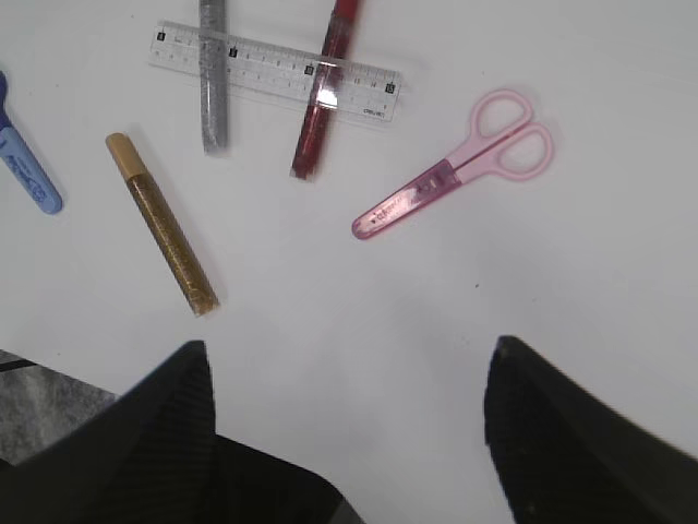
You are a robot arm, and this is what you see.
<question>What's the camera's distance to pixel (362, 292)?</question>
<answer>Approx. 12.7 in.</answer>
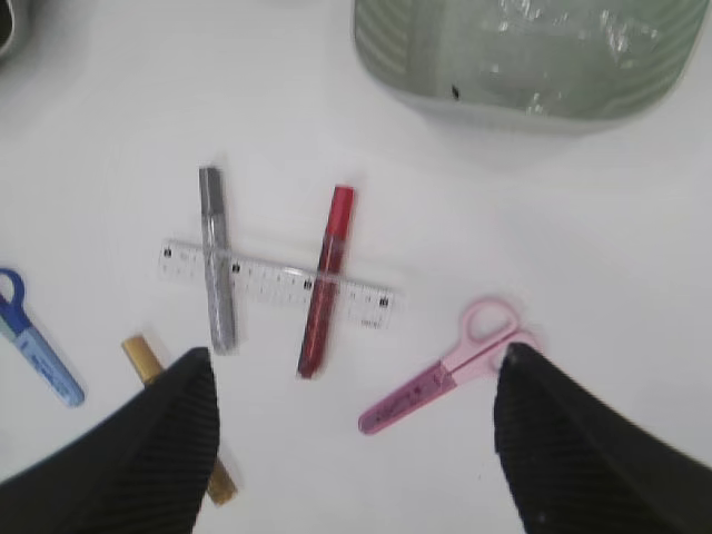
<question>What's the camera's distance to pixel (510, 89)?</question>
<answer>Approx. 12.9 in.</answer>
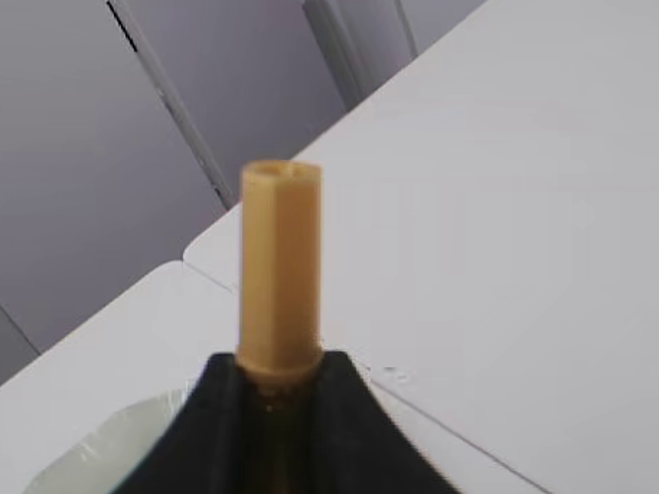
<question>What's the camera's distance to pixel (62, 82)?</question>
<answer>Approx. 42.3 in.</answer>
